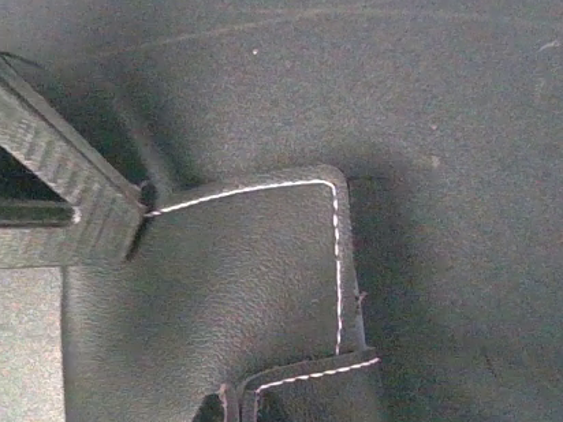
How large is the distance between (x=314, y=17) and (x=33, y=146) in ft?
0.266

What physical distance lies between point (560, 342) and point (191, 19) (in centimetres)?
12.6

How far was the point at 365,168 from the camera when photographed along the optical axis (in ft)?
0.456

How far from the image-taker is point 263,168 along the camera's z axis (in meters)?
0.144

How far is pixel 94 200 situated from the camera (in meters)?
0.125

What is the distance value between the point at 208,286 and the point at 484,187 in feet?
0.230

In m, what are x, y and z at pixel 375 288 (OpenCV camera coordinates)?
(0.023, 0.019, 0.134)

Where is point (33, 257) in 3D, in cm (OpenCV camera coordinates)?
(-5.9, 1.1, 12.2)

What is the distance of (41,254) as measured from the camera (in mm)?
123

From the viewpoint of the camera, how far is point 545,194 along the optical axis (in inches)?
5.10

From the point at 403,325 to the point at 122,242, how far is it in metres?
0.072

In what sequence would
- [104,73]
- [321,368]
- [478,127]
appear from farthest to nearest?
1. [104,73]
2. [478,127]
3. [321,368]

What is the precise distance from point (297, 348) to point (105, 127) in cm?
8.6

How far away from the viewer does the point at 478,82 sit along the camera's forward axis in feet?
0.448

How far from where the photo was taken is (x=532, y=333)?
0.412 ft

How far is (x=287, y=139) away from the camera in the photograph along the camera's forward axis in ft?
0.473

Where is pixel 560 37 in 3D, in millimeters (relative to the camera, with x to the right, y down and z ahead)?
(65, -41, 134)

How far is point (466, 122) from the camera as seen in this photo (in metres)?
0.136

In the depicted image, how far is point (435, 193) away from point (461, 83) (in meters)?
0.028

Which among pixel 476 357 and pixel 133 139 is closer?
pixel 476 357

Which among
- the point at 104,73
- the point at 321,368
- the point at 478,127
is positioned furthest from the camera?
the point at 104,73

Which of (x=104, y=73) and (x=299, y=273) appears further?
(x=104, y=73)
